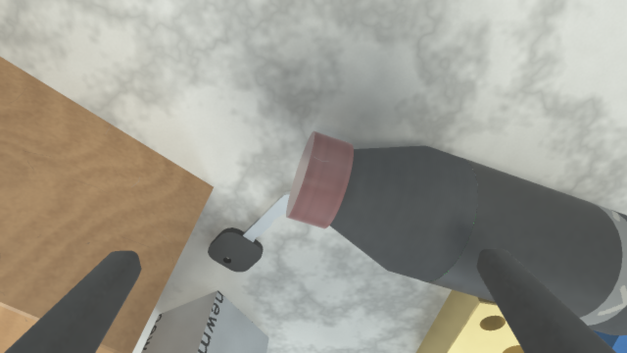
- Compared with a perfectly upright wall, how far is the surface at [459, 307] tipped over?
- about 0 degrees
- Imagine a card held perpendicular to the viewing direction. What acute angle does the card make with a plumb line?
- about 57 degrees
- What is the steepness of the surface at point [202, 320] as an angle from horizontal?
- about 90 degrees
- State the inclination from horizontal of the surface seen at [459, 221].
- about 35 degrees
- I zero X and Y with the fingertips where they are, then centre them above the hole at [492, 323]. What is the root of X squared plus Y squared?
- about 11.3 centimetres
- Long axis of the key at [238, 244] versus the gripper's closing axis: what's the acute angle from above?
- about 50 degrees
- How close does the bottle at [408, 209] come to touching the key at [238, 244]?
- about 1.4 centimetres
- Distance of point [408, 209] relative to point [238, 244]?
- about 8.9 centimetres
